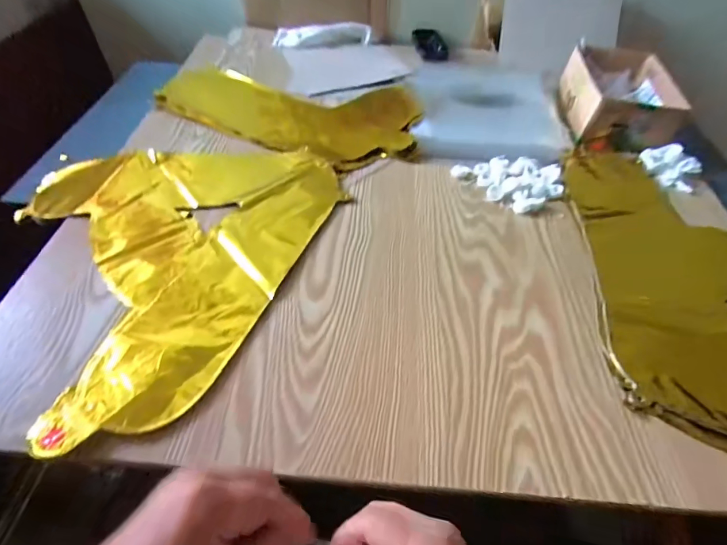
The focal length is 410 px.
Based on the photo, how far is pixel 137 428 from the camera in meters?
0.313

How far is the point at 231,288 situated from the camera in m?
0.409

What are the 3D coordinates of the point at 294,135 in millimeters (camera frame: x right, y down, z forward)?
(-104, -204, 609)

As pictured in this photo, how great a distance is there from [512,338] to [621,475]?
0.133 metres

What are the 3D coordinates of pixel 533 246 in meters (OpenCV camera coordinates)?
(0.195, -0.029, 0.468)

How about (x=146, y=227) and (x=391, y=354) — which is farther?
(x=146, y=227)

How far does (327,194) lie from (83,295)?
0.284m

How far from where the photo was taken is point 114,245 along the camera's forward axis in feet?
1.456

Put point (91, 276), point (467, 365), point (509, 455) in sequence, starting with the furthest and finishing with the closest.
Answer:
point (91, 276) > point (467, 365) > point (509, 455)

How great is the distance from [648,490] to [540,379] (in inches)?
4.12

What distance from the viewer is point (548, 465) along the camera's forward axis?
0.314 meters

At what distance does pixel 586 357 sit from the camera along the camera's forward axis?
1.240 feet

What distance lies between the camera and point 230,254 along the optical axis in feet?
1.440

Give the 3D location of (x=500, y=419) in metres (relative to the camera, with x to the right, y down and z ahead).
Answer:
(0.113, 0.122, 0.337)

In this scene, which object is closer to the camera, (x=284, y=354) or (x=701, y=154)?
(x=284, y=354)

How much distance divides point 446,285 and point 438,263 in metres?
0.032

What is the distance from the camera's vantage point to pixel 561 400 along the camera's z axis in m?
0.350

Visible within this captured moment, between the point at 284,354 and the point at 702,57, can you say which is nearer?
the point at 284,354

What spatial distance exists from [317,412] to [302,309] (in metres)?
0.106

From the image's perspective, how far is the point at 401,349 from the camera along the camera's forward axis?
0.377 metres

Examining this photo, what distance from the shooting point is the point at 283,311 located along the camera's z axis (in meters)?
0.398

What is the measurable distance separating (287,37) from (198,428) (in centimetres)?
76.3

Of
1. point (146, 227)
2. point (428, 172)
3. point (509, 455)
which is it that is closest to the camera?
point (509, 455)
